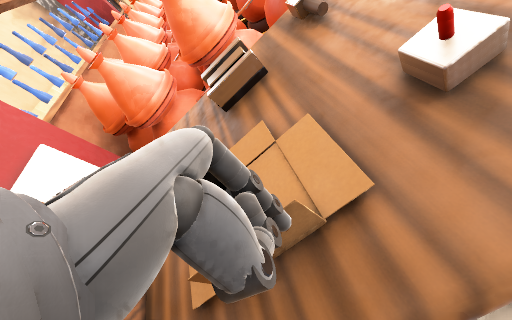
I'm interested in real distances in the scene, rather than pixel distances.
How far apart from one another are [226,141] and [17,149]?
1102 millimetres

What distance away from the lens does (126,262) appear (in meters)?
0.057

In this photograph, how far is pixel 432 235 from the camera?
185mm

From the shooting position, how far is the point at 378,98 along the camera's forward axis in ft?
0.902

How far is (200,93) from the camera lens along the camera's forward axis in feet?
5.231

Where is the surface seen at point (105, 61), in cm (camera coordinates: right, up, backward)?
(-85.2, 55.7, -130.3)

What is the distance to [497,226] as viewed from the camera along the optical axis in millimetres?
165

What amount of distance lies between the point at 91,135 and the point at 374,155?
217.2cm

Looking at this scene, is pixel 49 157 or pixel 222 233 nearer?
pixel 222 233

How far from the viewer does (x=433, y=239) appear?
0.184 metres

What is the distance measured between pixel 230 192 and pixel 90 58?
4.987 ft

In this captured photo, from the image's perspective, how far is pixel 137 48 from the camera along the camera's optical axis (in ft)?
5.997

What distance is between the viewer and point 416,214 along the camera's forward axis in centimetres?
19.8

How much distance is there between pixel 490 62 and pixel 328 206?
0.670 feet

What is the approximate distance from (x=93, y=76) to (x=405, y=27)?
9.632 ft

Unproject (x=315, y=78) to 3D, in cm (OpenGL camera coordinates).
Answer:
(9.4, 12.8, -36.2)

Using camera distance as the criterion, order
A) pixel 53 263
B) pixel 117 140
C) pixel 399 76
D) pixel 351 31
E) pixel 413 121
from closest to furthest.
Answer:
pixel 53 263, pixel 413 121, pixel 399 76, pixel 351 31, pixel 117 140

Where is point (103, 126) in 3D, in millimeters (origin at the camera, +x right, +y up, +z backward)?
(-1229, 270, -1855)

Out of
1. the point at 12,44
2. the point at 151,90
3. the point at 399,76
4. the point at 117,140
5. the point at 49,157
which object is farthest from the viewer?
the point at 12,44

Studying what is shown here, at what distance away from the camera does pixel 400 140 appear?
0.236 metres

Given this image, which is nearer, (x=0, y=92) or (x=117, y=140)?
(x=117, y=140)

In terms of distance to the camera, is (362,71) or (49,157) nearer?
(362,71)

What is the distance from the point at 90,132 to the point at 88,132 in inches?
0.68
